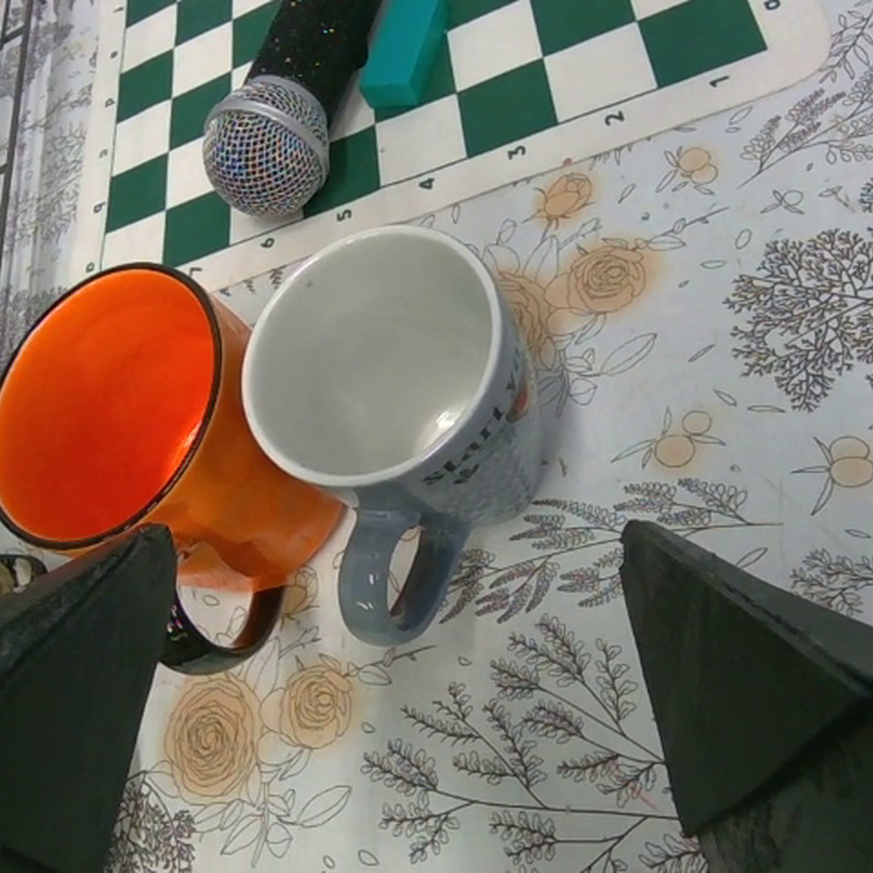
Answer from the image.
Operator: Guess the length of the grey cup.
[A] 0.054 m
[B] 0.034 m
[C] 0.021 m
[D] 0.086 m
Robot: [D] 0.086 m
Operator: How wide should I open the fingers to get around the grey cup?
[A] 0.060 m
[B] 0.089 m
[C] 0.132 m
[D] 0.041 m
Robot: [A] 0.060 m
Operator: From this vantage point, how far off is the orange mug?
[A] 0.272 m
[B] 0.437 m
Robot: [A] 0.272 m
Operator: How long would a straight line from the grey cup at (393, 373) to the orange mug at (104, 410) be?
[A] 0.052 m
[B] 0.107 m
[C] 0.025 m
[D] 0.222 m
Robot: [B] 0.107 m
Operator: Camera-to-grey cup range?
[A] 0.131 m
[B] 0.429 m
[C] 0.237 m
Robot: [C] 0.237 m
